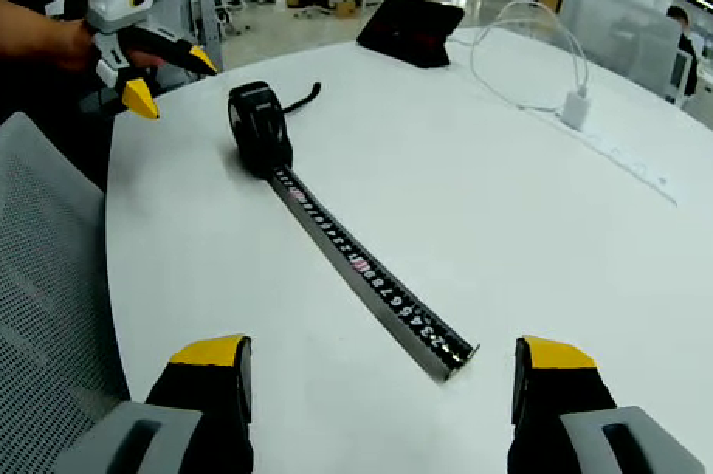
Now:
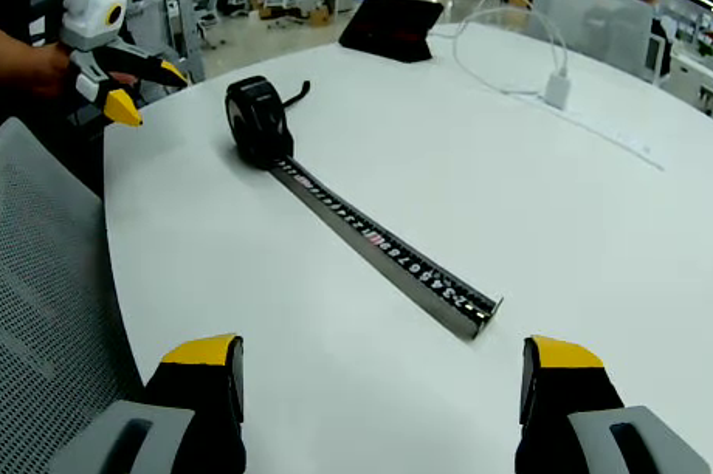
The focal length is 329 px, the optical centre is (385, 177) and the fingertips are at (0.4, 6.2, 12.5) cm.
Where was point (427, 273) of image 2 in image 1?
[407, 308]
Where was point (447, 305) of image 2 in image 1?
[422, 345]
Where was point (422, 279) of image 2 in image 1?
[401, 314]
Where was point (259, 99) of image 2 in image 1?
[258, 108]
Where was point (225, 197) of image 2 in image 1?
[222, 203]
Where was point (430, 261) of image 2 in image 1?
[412, 295]
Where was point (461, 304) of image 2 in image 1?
[438, 345]
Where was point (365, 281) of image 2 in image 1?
[349, 305]
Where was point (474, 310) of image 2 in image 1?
[450, 353]
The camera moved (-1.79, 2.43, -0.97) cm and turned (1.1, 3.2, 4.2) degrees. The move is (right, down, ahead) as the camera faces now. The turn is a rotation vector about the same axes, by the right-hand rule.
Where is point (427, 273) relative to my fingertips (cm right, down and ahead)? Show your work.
In image 1: (407, 308)
Lens distortion: too large to triangulate
Estimated depth ≈ 21.2 cm
Right of the camera ≈ 2.8 cm
Down from the camera ≈ 6.4 cm
Offset = (right, down, depth) − fingertips = (2.8, 6.4, 21.2) − (0.4, 6.2, 12.5) = (2.4, 0.2, 8.7) cm
Between the fingers? no
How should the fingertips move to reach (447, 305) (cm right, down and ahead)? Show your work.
In image 1: (422, 345)
Lens distortion: too large to triangulate
Estimated depth ≈ 19.1 cm
Right of the camera ≈ 3.8 cm
Down from the camera ≈ 8.0 cm
Offset = (right, down, depth) − fingertips = (3.8, 8.0, 19.1) − (0.4, 6.2, 12.5) = (3.4, 1.8, 6.6) cm
Between the fingers? no
